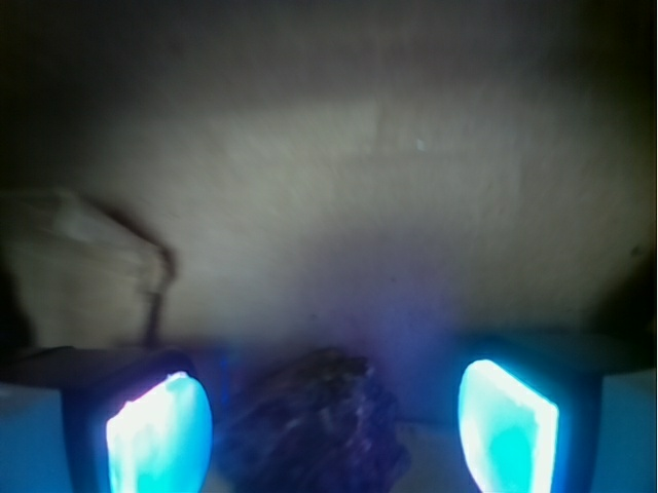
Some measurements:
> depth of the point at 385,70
The camera is 2.6 in from the point at 385,70.
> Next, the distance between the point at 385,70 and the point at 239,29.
I'd say 1.1 in.
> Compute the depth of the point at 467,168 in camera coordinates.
Approximately 2.7 in.
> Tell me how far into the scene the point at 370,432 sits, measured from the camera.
Around 2.9 in.
